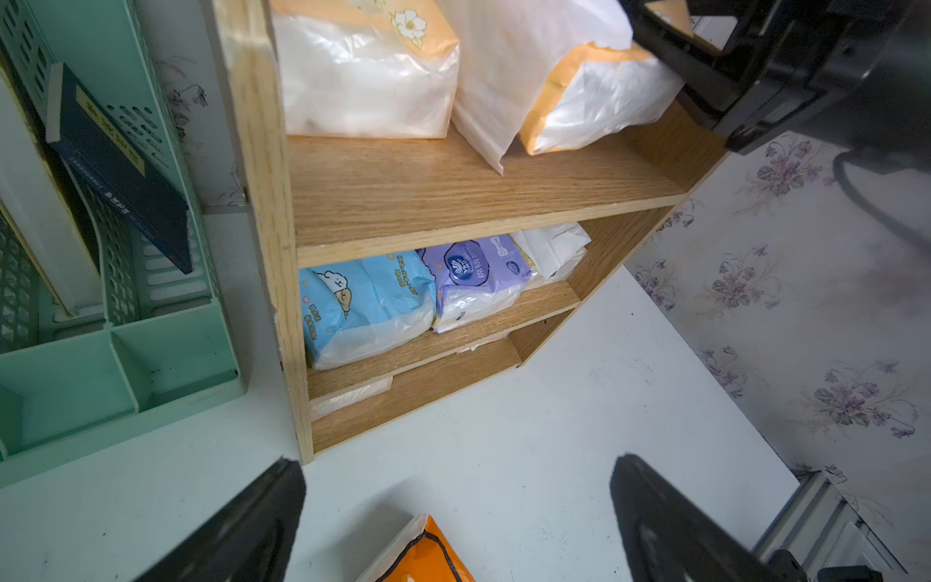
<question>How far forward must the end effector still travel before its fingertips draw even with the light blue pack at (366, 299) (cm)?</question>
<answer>It's 14.4 centimetres.</answer>
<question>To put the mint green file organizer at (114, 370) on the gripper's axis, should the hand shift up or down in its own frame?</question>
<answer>It's down.</answer>
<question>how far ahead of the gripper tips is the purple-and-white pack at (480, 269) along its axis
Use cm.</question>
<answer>About 20.1 centimetres.</answer>
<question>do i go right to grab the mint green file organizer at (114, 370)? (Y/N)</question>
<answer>N</answer>
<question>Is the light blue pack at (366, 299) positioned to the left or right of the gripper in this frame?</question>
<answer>Left, as far as I can tell.</answer>
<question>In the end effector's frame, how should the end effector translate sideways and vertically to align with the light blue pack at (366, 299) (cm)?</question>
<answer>The in-plane displacement from the gripper axis to the light blue pack at (366, 299) amounts to 6.7 centimetres to the left and 2.6 centimetres down.</answer>
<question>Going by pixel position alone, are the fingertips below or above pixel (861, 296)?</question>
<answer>In the camera image, the fingertips are below pixel (861, 296).</answer>
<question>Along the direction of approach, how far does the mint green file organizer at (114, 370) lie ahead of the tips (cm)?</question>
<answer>Looks like 19.2 centimetres.</answer>
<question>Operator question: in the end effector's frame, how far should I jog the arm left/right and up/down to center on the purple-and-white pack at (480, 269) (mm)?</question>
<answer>Move the gripper 18 millimetres to the right and 29 millimetres down.</answer>
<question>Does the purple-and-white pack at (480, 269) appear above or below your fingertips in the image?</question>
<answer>The purple-and-white pack at (480, 269) appears above the fingertips in the image.</answer>
